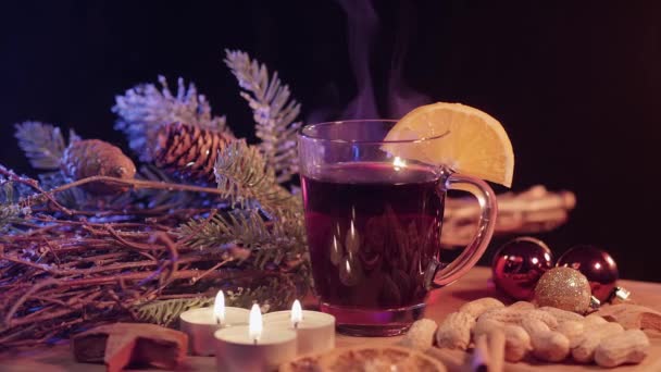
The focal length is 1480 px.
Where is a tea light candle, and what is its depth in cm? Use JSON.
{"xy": [306, 327], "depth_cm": 69.0}
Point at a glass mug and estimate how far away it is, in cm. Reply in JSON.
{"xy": [381, 224], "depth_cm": 73.6}
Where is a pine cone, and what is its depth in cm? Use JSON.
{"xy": [188, 150], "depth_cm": 87.2}
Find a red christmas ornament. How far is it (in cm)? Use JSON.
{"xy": [521, 267], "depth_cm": 80.0}
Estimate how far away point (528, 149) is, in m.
1.19
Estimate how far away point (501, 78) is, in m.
1.16
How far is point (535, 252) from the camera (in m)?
0.80
